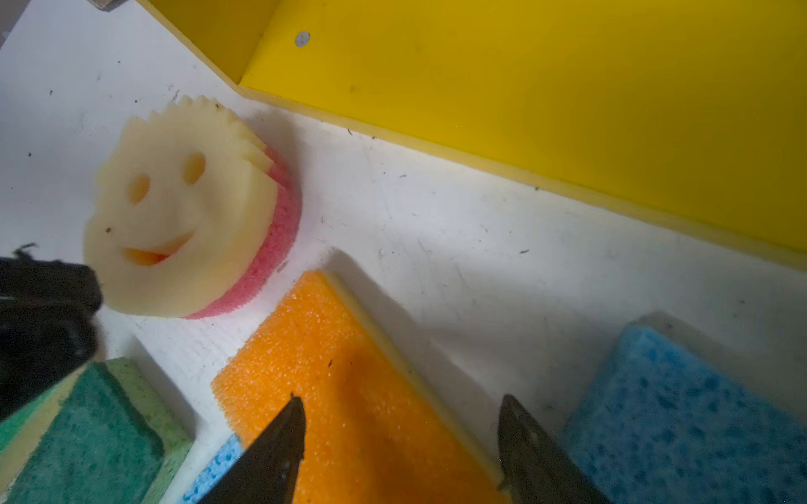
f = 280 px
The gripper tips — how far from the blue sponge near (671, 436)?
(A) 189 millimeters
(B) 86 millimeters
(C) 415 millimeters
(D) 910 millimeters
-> (B) 86 millimeters
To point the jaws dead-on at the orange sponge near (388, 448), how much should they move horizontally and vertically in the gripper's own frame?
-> 4 millimeters to the left; 20 millimeters down
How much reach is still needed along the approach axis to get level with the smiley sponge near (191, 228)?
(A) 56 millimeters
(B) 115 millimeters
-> (A) 56 millimeters
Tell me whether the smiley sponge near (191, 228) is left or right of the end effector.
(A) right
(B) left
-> (B) left
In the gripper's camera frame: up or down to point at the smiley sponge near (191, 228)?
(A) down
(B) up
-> (B) up
